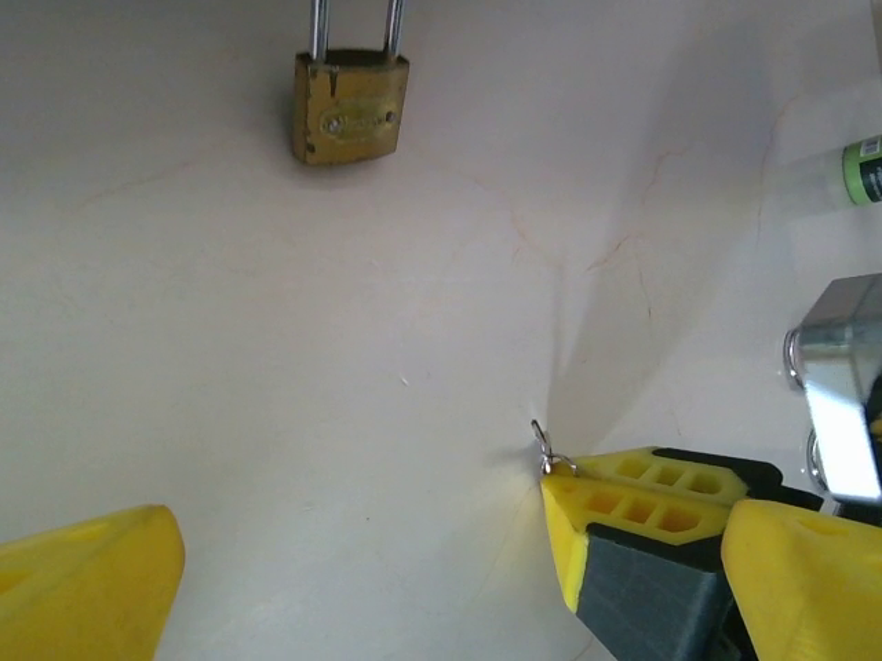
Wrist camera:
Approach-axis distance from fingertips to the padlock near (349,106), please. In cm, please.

7.7

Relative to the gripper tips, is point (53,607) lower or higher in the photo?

lower

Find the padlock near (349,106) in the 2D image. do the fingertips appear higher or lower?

lower

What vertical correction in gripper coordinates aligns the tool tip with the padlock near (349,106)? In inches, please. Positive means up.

2.4

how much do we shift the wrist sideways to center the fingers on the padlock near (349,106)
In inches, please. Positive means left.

1.0

